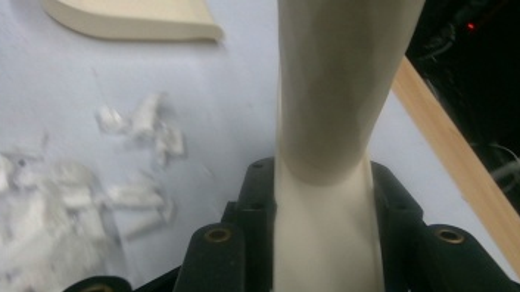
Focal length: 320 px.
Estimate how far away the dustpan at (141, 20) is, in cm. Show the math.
Actual size ≈ 9.3 cm
Edge pixels: (58, 20), (214, 20)
Size in pixels = 214 - 58 = 156 px
Depth = focal length · actual size / size in pixels = 320 · 9.3 / 156 = 19.1 cm
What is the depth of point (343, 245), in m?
0.083
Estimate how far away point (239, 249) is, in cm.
6.9
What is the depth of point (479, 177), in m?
0.323
